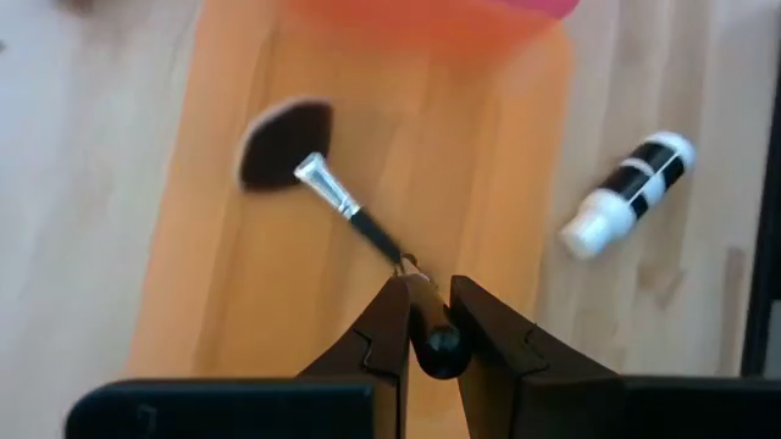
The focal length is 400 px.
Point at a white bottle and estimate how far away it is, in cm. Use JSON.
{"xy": [636, 187], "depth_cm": 25.1}
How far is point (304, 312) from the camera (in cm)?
24.9
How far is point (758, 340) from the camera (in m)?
0.30
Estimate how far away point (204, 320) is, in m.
0.24
